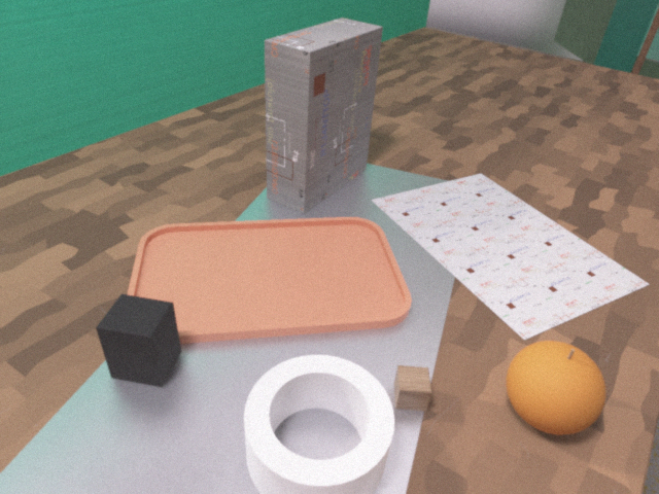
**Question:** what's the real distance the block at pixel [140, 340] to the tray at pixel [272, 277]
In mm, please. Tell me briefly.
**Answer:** Roughly 187 millimetres in a straight line.

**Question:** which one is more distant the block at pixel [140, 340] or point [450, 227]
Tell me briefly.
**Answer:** Point [450, 227], by depth.

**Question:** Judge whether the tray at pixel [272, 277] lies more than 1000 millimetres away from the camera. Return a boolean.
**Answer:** False

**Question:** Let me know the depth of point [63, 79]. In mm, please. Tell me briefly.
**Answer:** It's roughly 729 millimetres from the lens.

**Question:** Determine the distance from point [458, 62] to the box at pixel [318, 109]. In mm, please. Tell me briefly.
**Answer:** About 836 millimetres apart.

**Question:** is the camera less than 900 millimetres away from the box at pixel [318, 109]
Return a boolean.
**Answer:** True

